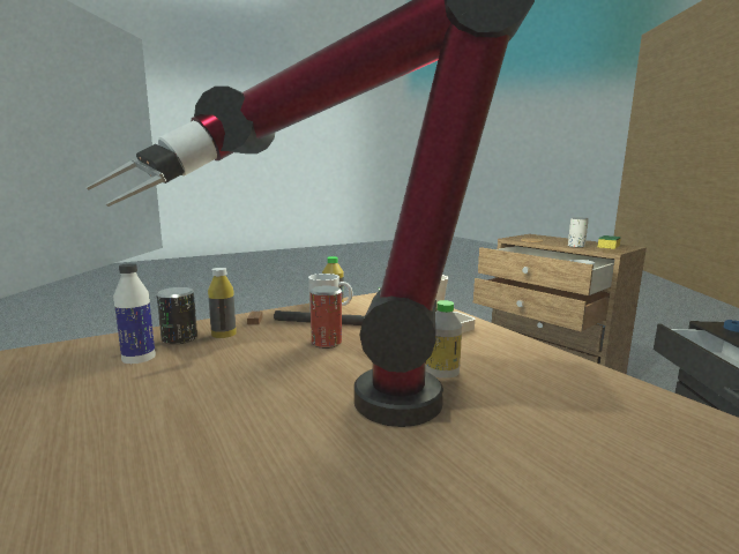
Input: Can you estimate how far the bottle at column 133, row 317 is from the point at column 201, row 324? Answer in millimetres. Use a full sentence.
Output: The point at column 201, row 324 and the bottle at column 133, row 317 are 242 millimeters apart.
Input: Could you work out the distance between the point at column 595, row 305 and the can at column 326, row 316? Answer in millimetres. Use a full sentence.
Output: As the crow flies, the point at column 595, row 305 to the can at column 326, row 316 is 1199 millimeters.
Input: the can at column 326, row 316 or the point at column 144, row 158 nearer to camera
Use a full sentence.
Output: Of the can at column 326, row 316 and the point at column 144, row 158, nearest the camera position is the point at column 144, row 158.
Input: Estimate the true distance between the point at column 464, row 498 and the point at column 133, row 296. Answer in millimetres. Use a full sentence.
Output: distance from the point at column 464, row 498 to the point at column 133, row 296 is roughly 670 millimeters
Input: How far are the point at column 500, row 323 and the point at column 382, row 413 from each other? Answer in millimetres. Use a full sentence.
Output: The real-world distance between the point at column 500, row 323 and the point at column 382, row 413 is approximately 1562 millimeters.
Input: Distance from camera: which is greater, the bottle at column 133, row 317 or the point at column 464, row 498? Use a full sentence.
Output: Out of the bottle at column 133, row 317 and the point at column 464, row 498, the one further from the camera is the bottle at column 133, row 317.
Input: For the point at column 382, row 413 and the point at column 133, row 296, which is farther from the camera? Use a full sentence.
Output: Between the point at column 382, row 413 and the point at column 133, row 296, the greater distance from the camera belongs to the point at column 133, row 296.
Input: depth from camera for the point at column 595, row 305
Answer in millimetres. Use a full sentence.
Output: In this image, the depth of the point at column 595, row 305 is roughly 1644 millimeters.
